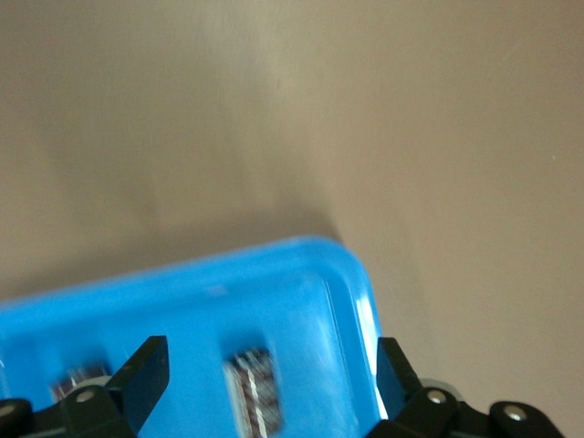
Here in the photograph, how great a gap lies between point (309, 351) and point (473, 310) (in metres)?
0.116

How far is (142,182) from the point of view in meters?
0.229

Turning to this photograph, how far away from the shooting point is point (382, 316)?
0.785ft

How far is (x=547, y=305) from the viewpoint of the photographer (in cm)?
24.5

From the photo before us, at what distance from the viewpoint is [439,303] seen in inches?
9.48

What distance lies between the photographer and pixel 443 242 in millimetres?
240

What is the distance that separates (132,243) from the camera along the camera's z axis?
230 millimetres

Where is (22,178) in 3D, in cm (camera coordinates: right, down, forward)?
(-17.5, -2.9, 22.5)

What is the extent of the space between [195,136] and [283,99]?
62 millimetres

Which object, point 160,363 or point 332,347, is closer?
point 160,363

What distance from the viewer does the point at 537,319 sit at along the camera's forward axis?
0.803 feet

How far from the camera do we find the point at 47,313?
19.4cm

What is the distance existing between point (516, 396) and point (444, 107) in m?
0.207

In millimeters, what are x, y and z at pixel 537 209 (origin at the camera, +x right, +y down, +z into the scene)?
(167, -9, 242)

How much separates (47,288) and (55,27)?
16.7 centimetres

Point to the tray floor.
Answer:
(306,370)

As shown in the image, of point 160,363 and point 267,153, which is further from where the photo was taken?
point 267,153

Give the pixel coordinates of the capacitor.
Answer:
(253, 395)
